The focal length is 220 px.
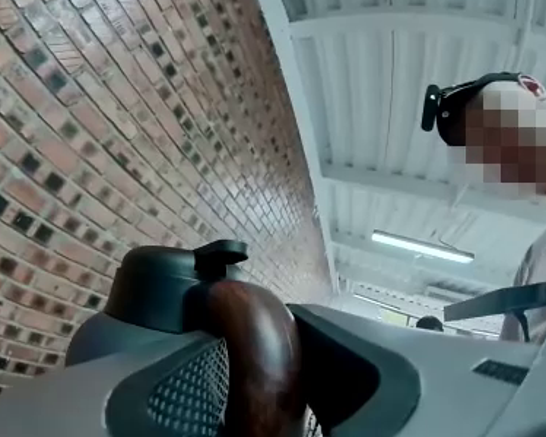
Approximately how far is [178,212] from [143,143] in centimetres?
29.2

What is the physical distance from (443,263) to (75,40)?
4527 millimetres

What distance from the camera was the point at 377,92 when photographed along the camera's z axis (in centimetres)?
147.4

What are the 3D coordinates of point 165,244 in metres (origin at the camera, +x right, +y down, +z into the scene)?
(-0.402, 0.105, 0.775)

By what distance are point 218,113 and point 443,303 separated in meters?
5.662

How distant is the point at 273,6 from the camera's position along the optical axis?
2.999 ft

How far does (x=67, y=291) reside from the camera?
0.476 metres

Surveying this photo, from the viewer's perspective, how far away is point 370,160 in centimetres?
212.5

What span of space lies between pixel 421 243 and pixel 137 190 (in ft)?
9.068

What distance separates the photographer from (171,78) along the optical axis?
0.596m

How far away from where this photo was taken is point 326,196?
9.090 ft

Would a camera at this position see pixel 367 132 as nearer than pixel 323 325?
No

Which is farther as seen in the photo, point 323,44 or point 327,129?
point 327,129

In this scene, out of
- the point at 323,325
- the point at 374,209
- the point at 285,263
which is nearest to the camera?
the point at 323,325

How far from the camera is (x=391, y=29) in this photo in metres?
0.914

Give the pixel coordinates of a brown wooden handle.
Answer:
[256,395]

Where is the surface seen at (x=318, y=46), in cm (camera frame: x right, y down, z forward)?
(36.1, -125.7, 133.1)

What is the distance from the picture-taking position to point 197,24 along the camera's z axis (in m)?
0.597
